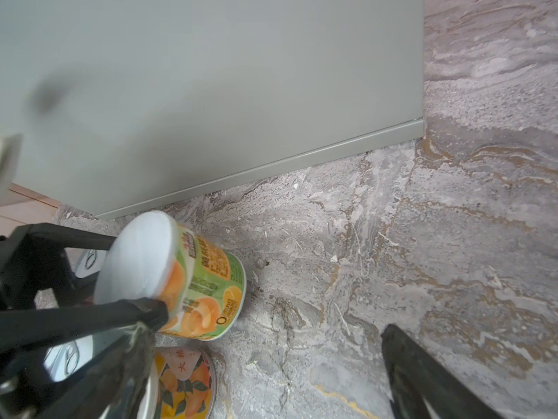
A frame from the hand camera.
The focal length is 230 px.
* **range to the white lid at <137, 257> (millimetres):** 154
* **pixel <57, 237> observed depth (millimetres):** 159
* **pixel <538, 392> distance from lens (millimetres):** 132
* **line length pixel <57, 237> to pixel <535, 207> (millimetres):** 325
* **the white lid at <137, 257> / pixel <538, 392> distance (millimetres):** 239
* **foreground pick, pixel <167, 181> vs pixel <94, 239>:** pixel <94, 239>
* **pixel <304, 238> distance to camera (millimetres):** 227
